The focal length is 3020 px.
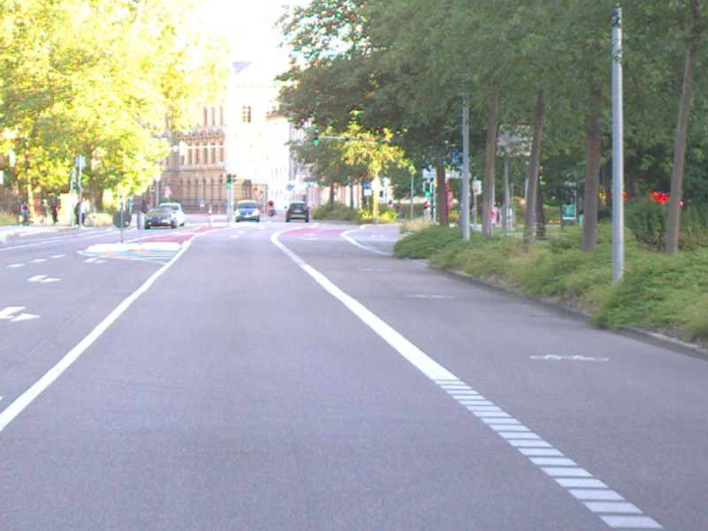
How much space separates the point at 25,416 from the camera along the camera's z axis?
807 inches

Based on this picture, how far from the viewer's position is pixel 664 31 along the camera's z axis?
135 feet

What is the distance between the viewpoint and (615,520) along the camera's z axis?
575 inches

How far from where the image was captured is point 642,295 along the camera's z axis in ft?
128

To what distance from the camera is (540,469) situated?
17.4m

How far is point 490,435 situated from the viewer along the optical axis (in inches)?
784
